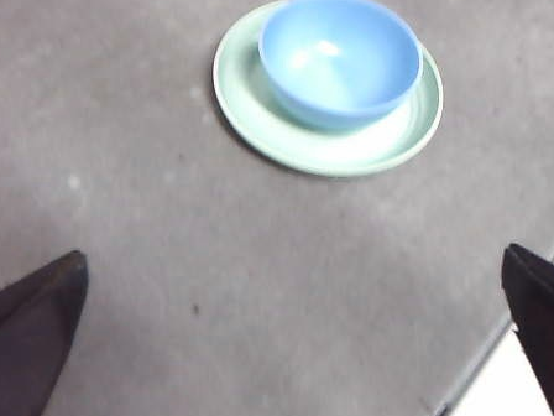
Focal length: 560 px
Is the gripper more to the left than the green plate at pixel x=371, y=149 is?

Yes.

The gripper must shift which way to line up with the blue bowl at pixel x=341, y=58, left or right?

Right, judging by the image.

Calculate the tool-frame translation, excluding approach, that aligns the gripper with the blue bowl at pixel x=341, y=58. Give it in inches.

To line the gripper up with the blue bowl at pixel x=341, y=58 in its own frame, it should move 1.6 in to the right and 2.0 in down.

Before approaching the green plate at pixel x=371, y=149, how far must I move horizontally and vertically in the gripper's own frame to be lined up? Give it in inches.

Move 2.4 in to the right and 4.4 in down.

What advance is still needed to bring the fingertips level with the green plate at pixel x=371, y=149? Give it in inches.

13.1 in.

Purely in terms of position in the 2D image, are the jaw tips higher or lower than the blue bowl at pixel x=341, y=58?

The jaw tips are lower in the 2D image.

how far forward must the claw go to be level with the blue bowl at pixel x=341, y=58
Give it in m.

About 0.409 m.

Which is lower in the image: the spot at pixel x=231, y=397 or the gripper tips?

In the image, the spot at pixel x=231, y=397 appears lower than the gripper tips.

